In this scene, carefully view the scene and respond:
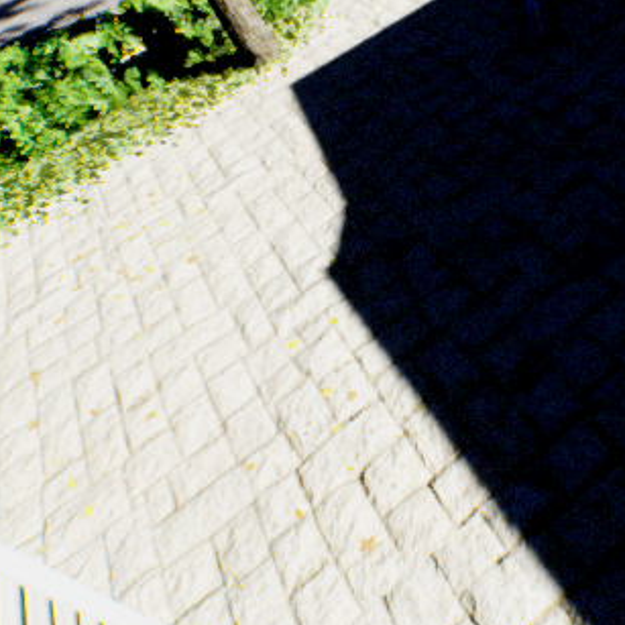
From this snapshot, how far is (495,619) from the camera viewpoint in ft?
13.2

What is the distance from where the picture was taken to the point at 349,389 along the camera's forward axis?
5511mm

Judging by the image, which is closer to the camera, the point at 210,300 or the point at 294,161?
the point at 210,300

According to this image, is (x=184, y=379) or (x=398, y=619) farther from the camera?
(x=184, y=379)

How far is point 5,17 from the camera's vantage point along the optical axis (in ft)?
60.3

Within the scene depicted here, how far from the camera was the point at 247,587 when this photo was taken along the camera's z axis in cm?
494

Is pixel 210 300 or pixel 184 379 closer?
pixel 184 379

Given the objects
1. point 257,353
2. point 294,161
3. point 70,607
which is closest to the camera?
point 70,607

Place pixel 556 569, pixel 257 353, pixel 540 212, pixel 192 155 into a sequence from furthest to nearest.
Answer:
pixel 192 155 → pixel 257 353 → pixel 540 212 → pixel 556 569

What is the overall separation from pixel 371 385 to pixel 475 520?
140 cm

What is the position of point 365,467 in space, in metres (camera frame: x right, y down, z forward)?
(0.43, 1.08, 5.03)

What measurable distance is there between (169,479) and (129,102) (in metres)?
7.38

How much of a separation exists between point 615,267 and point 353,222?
277 cm

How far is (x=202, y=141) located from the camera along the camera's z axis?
30.4 feet

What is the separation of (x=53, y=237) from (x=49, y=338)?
1991mm

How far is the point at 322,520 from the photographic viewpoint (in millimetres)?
4950

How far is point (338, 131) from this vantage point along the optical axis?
7.97 metres

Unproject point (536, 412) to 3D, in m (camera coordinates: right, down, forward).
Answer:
(1.61, 0.69, 4.61)

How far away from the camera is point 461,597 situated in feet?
13.8

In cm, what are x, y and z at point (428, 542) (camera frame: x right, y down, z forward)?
(79, 144, 448)

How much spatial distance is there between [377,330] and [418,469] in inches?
52.7

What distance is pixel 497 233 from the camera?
18.9 feet

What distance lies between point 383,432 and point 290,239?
105 inches
